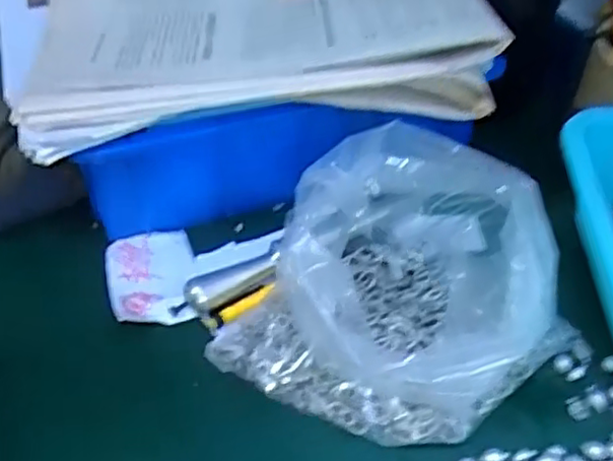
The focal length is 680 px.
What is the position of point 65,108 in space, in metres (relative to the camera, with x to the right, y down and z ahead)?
(-0.136, -0.069, 0.388)

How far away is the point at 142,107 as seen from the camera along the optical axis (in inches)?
15.20

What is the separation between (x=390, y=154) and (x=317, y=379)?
0.432ft

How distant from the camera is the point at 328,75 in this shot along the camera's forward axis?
0.392 metres

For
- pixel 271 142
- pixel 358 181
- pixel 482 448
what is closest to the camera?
pixel 482 448

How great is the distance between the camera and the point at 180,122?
1.303 ft

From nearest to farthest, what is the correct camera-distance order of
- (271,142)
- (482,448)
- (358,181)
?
1. (482,448)
2. (358,181)
3. (271,142)

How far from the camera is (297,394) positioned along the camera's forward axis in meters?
0.365

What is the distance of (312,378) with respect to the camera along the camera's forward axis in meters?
0.360

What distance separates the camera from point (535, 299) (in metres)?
0.371

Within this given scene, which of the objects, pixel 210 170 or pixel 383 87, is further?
pixel 210 170

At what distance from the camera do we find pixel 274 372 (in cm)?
36.8

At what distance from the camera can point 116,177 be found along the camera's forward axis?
41.1cm

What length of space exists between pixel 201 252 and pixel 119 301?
60 millimetres

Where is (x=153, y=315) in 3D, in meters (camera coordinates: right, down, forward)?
(-0.091, 0.051, 0.409)

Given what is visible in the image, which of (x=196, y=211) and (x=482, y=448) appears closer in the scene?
(x=482, y=448)

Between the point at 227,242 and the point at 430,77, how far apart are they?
0.167 m

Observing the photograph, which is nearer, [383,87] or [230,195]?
[383,87]

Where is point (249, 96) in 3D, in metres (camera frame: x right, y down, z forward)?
(-0.033, -0.077, 0.393)

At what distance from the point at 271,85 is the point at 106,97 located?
0.308 feet

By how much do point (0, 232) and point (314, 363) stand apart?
226 mm

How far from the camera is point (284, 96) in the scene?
399 mm

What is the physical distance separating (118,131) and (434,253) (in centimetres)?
19.8
